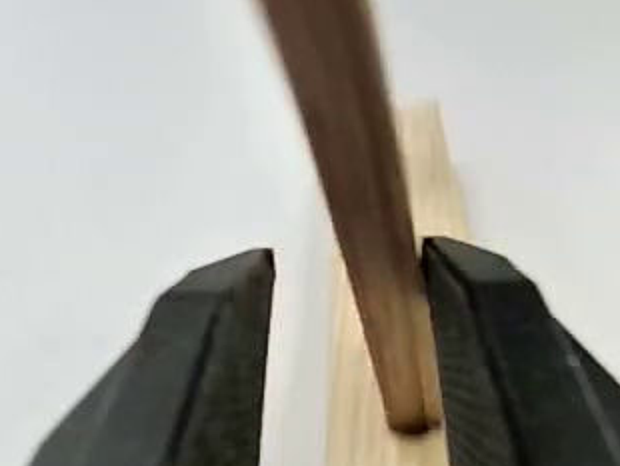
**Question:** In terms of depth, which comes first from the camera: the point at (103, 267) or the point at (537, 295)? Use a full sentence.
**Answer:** In the depth comparison of the point at (103, 267) and the point at (537, 295), the closer one is the point at (537, 295).

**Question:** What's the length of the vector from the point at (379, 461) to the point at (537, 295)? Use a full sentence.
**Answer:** Measured point to point, the point at (379, 461) and the point at (537, 295) are 7.0 centimetres apart.

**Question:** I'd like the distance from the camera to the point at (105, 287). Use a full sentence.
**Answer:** The depth at the point at (105, 287) is 19.7 centimetres.

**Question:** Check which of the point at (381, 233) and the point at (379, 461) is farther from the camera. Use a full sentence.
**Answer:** When the point at (381, 233) and the point at (379, 461) are compared by camera distance, the farther is the point at (379, 461).

